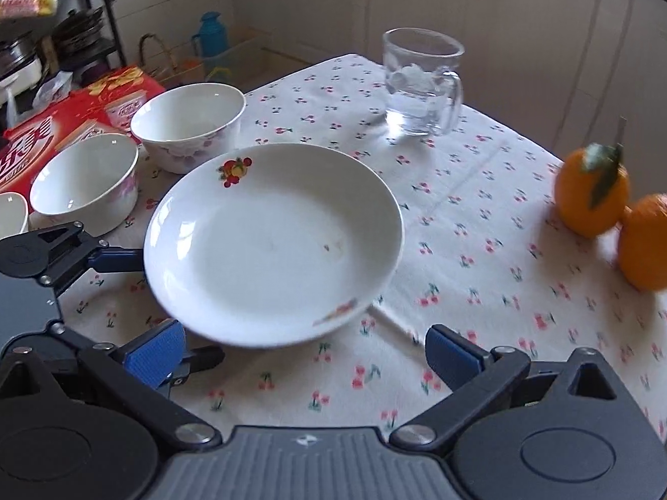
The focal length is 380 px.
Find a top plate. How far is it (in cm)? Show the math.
Location: (273, 244)
Endpoints: (144, 262), (402, 227)
Span in the image = sqrt((402 - 144)**2 + (262 - 227)**2) = 260 px
Physical span ~ 17.7 cm
Depth = focal length * physical span / span in the image = 380 * 17.7 / 260 = 25.9 cm
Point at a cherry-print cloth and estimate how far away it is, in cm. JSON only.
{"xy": [490, 265], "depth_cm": 26.6}
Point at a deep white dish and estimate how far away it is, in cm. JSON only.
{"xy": [2, 217], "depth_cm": 26.9}
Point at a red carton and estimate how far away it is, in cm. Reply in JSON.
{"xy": [10, 165], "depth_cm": 44.1}
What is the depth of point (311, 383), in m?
0.215
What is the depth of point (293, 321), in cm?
24.1
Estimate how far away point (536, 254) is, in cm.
27.0
